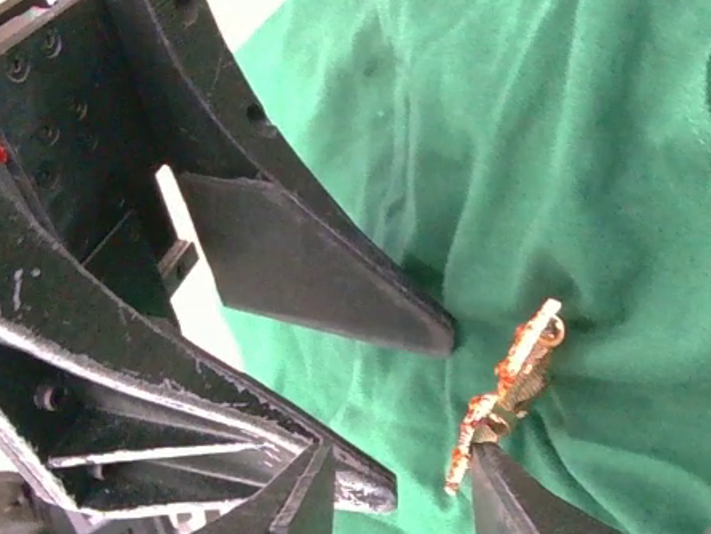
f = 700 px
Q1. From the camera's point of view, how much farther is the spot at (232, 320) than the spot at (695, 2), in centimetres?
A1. Depth difference is 23.0 centimeters.

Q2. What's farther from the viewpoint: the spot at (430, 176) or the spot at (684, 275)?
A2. The spot at (430, 176), by depth.

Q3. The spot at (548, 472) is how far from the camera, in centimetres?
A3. It's 17.2 centimeters away.

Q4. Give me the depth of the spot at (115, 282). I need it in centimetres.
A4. That's 18.3 centimeters.

